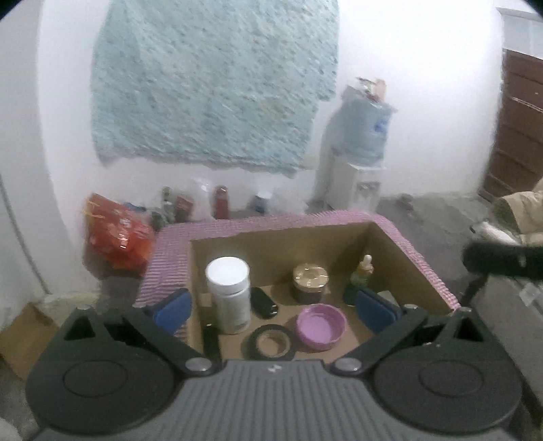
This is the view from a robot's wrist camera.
the white bottle physical width: 4.9 centimetres.
the cardboard box distance to camera: 35.3 centimetres.
the white bottle range from camera: 28.9 centimetres.
